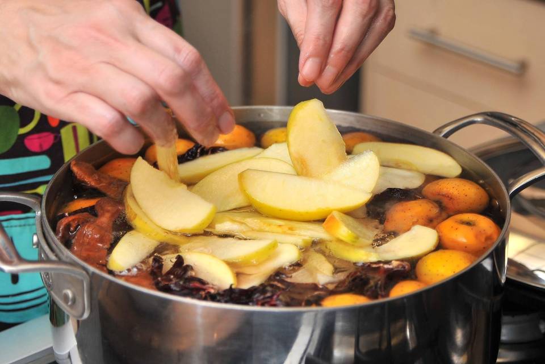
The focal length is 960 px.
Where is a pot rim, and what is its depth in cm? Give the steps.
Pixel: (283, 310)
Edges: (44, 242), (507, 214)
Size in the image = √((507 - 44)² + (242 - 214)²) = 464 px
Real size ≈ 23.9 cm
Distance from the camera = focal length · real size / size in the image = 960 · 23.9 / 464 = 49.4 cm
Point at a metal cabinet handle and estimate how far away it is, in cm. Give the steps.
Pixel: (466, 50)
Edges: (409, 31), (524, 70)
Size in the image = √((524 - 409)² + (70 - 31)²) = 121 px
Real size ≈ 15.6 cm
Distance from the camera = focal length · real size / size in the image = 960 · 15.6 / 121 = 123.8 cm
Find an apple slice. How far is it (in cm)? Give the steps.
Pixel: (297, 195)
Edges: (240, 186), (363, 203)
Size in the image = √((363 - 240)² + (203 - 186)²) = 124 px
Real size ≈ 7.5 cm
Distance from the camera = focal length · real size / size in the image = 960 · 7.5 / 124 = 58.1 cm
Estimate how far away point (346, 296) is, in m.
0.505
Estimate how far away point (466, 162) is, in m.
0.632
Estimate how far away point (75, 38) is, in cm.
51.0
